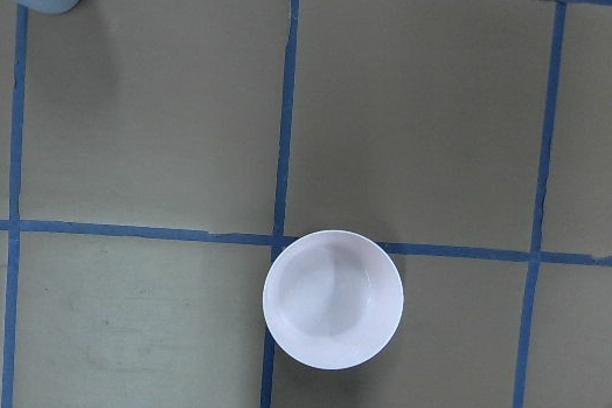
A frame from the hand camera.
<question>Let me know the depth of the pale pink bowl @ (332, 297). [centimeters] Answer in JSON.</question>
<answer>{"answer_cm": 50.1}</answer>
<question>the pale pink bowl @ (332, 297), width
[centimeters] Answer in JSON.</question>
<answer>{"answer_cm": 11.9}</answer>
